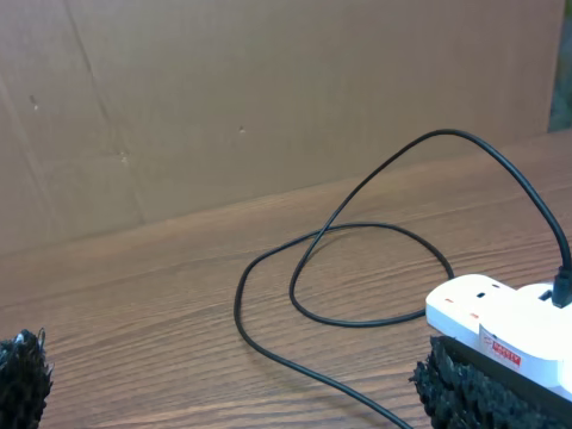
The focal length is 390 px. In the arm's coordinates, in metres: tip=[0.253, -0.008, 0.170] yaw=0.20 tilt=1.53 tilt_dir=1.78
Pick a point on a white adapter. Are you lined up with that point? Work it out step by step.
White adapter: at (546, 340)
Spot straight below the gripper: below the picture
Error right in the picture: about 0.153 m
Error up in the picture: about 0.101 m
Picture right, in the arm's axes = (cos(yaw), sin(yaw)) = (cos(0.20), sin(0.20)) = (0.980, 0.199)
Picture up, in the arm's axes = (-sin(yaw), cos(yaw)) = (-0.199, 0.980)
Move = error right * picture right + error up * picture up = 0.153 * (0.980, 0.199) + 0.101 * (-0.199, 0.980) = (0.130, 0.129) m
Goal = tip + move = (0.253, -0.008) + (0.130, 0.129) = (0.383, 0.121) m
Distance to move = sqrt(0.130^2 + 0.129^2) = 0.183 m
Lined up (within 0.02 m)? 0.183 >= 0.02, so no
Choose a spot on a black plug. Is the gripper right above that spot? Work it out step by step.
Black plug: at (567, 279)
Spot straight below the gripper: below the picture
Error right in the picture: about 0.178 m
Error up in the picture: about 0.123 m
Picture right, in the arm's axes = (cos(yaw), sin(yaw)) = (cos(0.20), sin(0.20)) = (0.980, 0.199)
Picture up, in the arm's axes = (-sin(yaw), cos(yaw)) = (-0.199, 0.980)
Move = error right * picture right + error up * picture up = 0.178 * (0.980, 0.199) + 0.123 * (-0.199, 0.980) = (0.150, 0.156) m
Goal = tip + move = (0.253, -0.008) + (0.150, 0.156) = (0.403, 0.148) m
Distance to move = sqrt(0.150^2 + 0.156^2) = 0.216 m
Lined up (within 0.02 m)? 0.216 >= 0.02, so no
